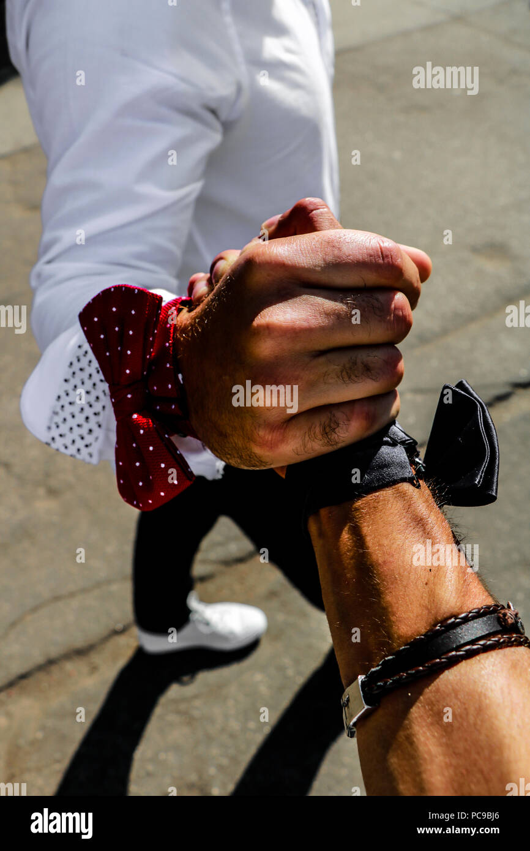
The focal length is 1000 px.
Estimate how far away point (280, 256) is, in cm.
42.3
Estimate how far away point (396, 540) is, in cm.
42.7
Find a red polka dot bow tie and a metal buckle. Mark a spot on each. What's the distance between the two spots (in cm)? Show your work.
Red polka dot bow tie: at (142, 390), depth ~ 48.8 cm
Metal buckle: at (354, 706), depth ~ 40.2 cm
Gap in the image plane ~ 16.2 cm
Depth gap = 48.8 - 40.2 = 8.6 cm
Distance = sqrt(gap in the image plane**2 + depth gap**2) = sqrt(16.2**2 + 8.6**2) = 18.3 cm
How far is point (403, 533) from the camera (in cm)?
42.9
